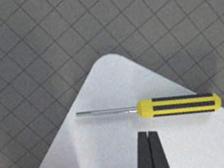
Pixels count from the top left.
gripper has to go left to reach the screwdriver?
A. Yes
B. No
B. No
